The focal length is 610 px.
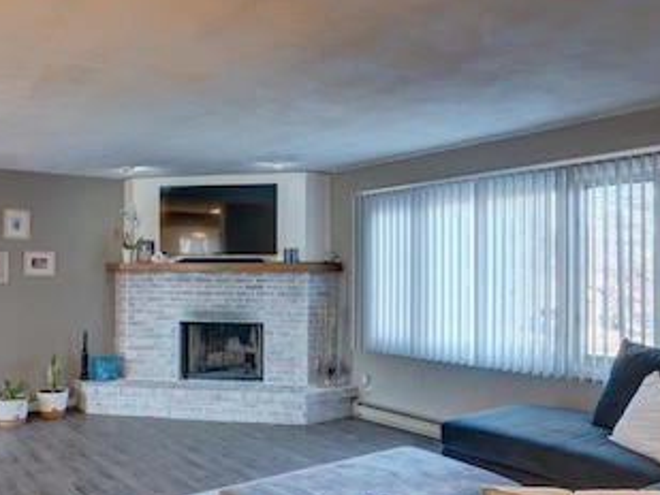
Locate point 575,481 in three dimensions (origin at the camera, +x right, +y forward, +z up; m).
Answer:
(1.17, 3.18, -1.15)

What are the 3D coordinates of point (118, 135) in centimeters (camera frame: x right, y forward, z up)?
(-151, 418, 80)

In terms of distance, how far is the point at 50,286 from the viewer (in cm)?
571

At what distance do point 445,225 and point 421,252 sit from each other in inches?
12.3

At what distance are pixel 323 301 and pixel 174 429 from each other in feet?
6.20

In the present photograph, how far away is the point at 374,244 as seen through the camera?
18.8 ft

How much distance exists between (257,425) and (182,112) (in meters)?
2.94

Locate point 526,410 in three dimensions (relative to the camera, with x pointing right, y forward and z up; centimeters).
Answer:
(119, 401, -102)

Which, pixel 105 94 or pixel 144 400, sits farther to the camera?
pixel 144 400

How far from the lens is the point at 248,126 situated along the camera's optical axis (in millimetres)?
4063

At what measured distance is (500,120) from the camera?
415 cm

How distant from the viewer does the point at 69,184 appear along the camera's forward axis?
19.2ft

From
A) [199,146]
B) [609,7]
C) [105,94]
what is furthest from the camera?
[199,146]

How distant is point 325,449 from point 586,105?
2.93 metres

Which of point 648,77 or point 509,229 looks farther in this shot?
point 509,229

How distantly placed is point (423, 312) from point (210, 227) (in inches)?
87.0

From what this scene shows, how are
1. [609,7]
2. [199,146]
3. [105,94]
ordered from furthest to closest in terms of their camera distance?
[199,146]
[105,94]
[609,7]

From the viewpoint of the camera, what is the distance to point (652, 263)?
3963 millimetres

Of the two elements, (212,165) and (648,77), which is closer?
(648,77)

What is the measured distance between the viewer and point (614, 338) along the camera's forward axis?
4.13 m

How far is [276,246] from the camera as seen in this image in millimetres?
5992

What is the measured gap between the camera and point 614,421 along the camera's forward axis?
3.58 metres

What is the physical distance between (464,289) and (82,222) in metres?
3.72
